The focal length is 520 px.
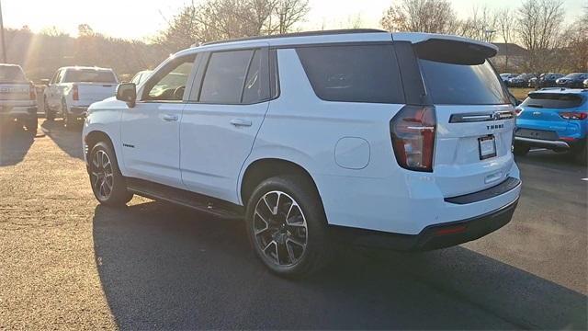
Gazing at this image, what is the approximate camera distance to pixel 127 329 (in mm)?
3277

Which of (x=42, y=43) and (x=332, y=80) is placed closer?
(x=332, y=80)

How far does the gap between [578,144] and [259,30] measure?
58.8ft

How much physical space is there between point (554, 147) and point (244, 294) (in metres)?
8.58

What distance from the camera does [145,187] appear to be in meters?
5.45

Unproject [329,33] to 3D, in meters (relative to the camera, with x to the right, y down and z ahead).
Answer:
(0.27, -1.01, 3.97)

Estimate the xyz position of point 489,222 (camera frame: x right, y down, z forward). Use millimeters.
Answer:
(1422, 418, 3781)

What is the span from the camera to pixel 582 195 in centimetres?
755

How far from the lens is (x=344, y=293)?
387 cm

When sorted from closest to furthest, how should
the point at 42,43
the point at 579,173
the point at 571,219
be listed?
1. the point at 571,219
2. the point at 579,173
3. the point at 42,43

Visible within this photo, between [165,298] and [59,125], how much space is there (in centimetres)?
1413

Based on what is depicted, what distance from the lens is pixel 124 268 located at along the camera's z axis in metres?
4.24

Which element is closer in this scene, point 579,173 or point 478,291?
point 478,291

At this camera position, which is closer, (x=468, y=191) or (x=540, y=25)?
(x=468, y=191)

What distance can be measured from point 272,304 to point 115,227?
7.89ft

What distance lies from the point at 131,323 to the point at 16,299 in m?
0.97

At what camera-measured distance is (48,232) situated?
5172 millimetres

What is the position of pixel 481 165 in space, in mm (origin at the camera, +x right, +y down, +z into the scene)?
(1367, 3, 3777)

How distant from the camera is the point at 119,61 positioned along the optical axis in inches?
1577

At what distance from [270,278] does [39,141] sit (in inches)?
397

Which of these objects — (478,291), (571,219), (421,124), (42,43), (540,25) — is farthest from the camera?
(42,43)

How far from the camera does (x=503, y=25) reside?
4556 centimetres

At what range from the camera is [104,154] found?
6027 millimetres
